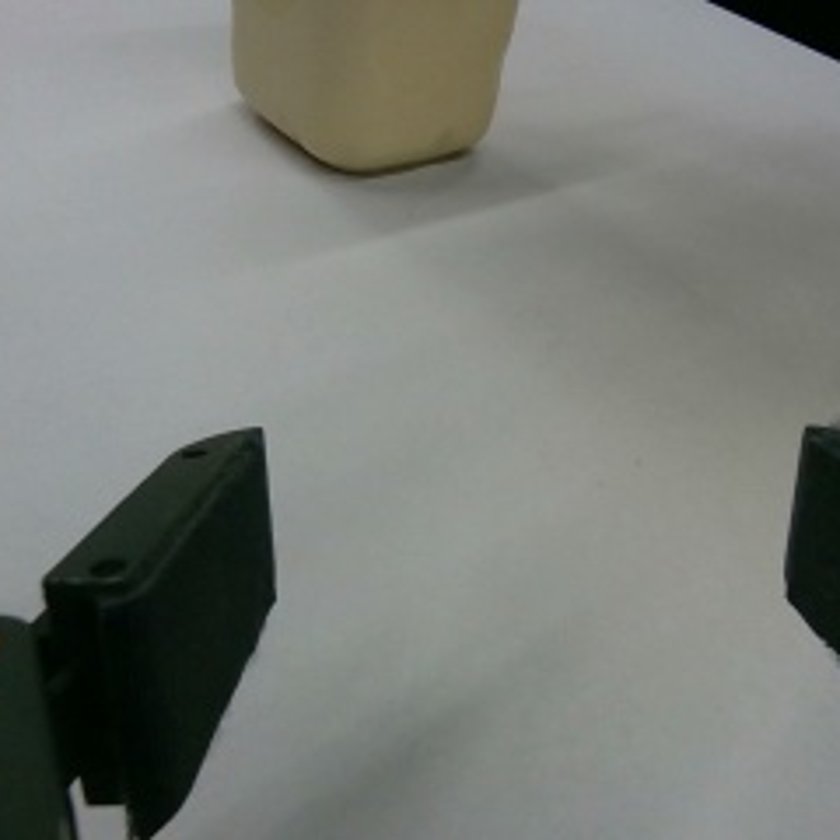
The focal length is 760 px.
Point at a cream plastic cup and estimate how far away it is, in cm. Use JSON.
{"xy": [369, 82], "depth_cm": 24.7}
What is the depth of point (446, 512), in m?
0.175
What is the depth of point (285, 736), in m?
0.131
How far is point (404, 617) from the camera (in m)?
0.153
